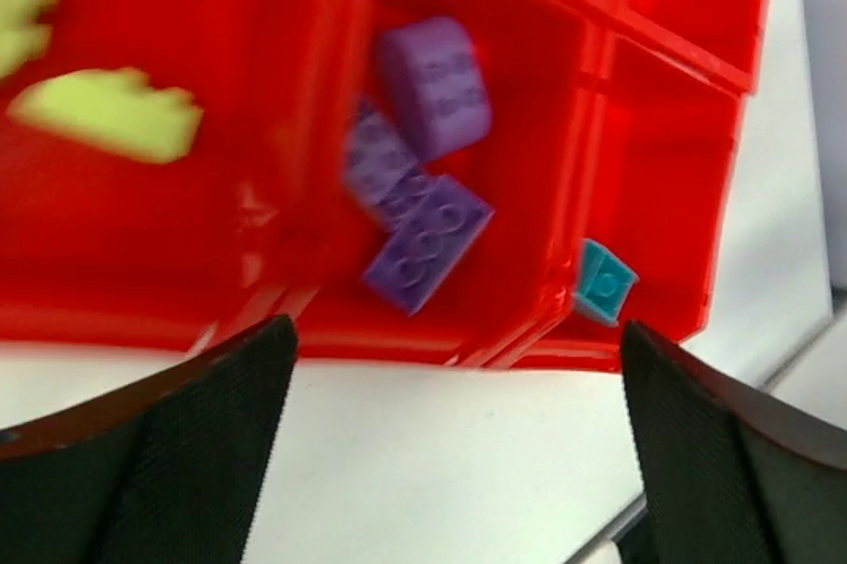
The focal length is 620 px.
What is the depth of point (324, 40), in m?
0.211
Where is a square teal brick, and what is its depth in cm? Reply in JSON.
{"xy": [606, 282], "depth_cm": 35.3}
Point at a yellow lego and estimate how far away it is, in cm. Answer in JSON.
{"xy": [108, 109], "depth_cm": 21.4}
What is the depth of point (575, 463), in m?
0.415
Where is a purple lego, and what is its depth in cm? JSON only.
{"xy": [430, 73], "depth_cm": 27.7}
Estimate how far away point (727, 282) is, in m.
0.492
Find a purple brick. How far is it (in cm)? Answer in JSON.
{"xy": [378, 157], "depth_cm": 28.7}
